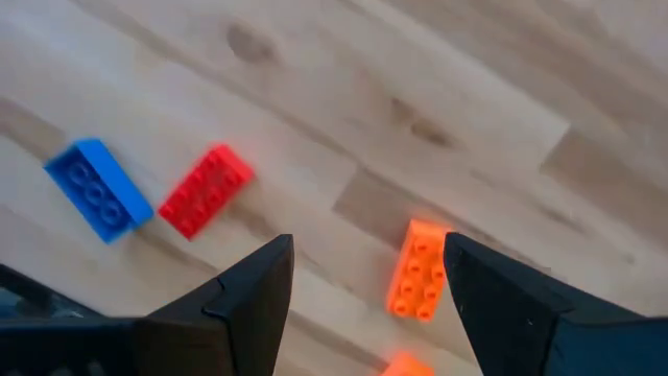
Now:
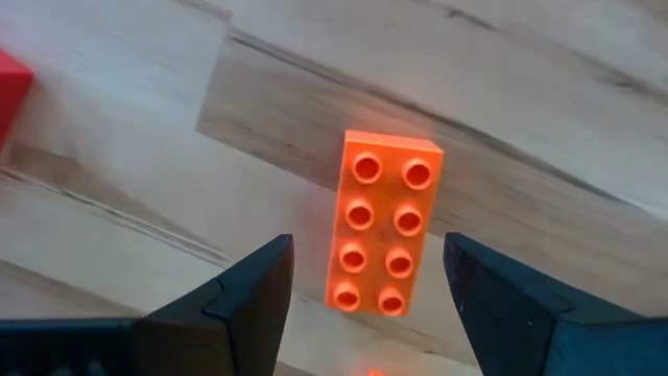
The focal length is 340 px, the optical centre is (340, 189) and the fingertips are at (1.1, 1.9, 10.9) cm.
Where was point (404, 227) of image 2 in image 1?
[435, 277]
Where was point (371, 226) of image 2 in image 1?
[418, 274]
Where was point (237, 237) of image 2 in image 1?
[342, 270]
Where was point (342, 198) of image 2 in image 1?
[406, 257]
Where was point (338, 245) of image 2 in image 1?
[400, 282]
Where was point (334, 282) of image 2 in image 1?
[395, 300]
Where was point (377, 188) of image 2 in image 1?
[424, 256]
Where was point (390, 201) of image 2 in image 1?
[430, 263]
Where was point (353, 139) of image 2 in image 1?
[414, 227]
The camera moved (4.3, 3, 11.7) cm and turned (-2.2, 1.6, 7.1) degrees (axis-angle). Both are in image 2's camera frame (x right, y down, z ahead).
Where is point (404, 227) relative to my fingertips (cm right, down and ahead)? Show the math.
Match in image 1: (435, 277)
Lens distortion: small, but there's too little parallax to triangulate reliably
Depth ≈ 10.9 cm
Right of the camera = (x − centre x) × depth / focal length = (404 − 340) × 10.9 / 340 = 2.1 cm
Down from the camera = (y − centre y) × depth / focal length = (227 − 189) × 10.9 / 340 = 1.2 cm
Offset = (right, down, depth) − fingertips = (2.1, 1.2, 10.9) − (1.1, 1.9, 10.9) = (1.0, -0.7, 0.0) cm
Between the fingers? yes
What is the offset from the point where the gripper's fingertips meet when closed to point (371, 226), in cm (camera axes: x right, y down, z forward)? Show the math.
Match in image 1: (418, 274)
Lens distortion: too large to triangulate
Depth ≈ 11.2 cm
Right of the camera = (x − centre x) × depth / focal length = (371 − 340) × 11.2 / 340 = 1.0 cm
Down from the camera = (y − centre y) × depth / focal length = (226 − 189) × 11.2 / 340 = 1.2 cm
Offset = (right, down, depth) − fingertips = (1.0, 1.2, 11.2) − (1.1, 1.9, 10.9) = (-0.1, -0.7, 0.3) cm
Between the fingers? yes
